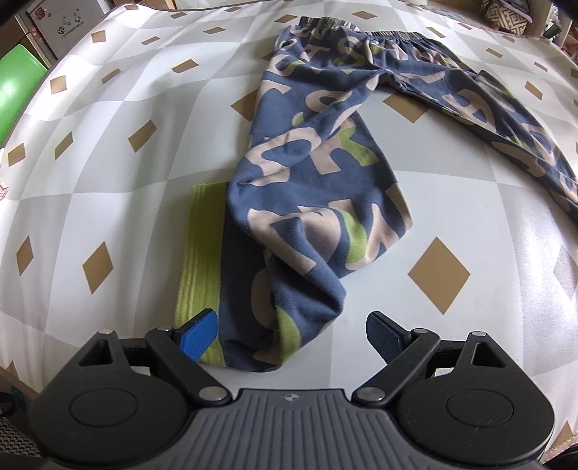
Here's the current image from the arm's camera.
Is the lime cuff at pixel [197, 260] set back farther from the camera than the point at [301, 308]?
Yes
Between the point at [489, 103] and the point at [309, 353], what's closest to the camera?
The point at [309, 353]
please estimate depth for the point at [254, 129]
239 mm
